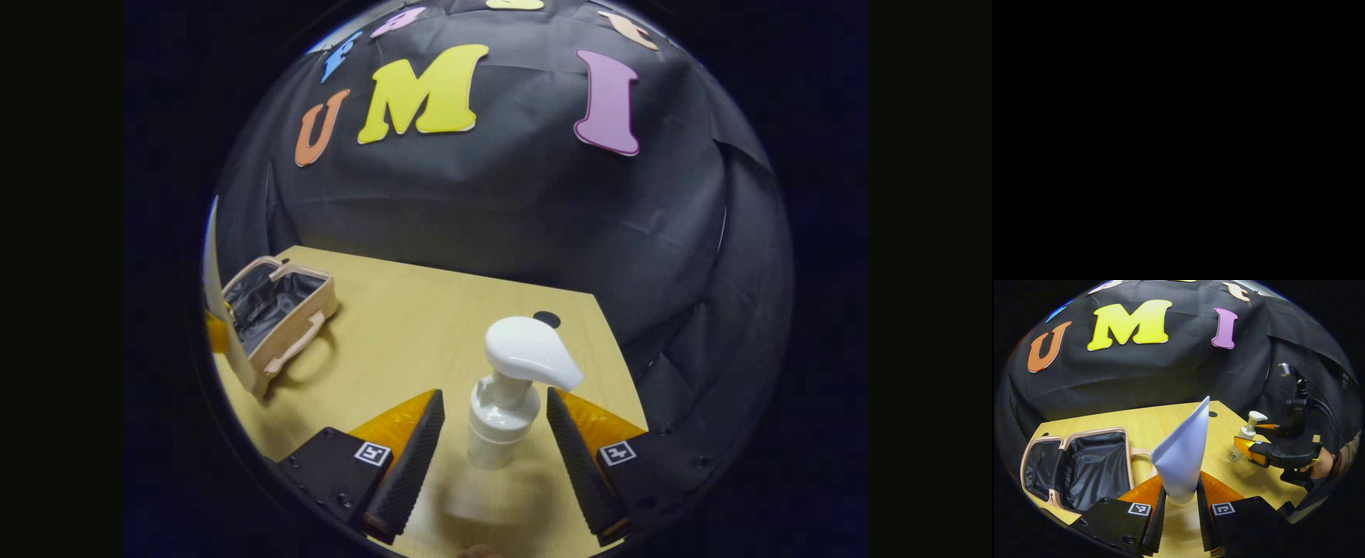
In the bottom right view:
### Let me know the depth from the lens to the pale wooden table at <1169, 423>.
47.2 cm

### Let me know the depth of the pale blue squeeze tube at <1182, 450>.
7.0 cm

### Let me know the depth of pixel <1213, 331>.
40.4 cm

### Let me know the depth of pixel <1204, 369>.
52.1 cm

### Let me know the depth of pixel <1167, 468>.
6.8 cm

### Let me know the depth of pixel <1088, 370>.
35.2 cm

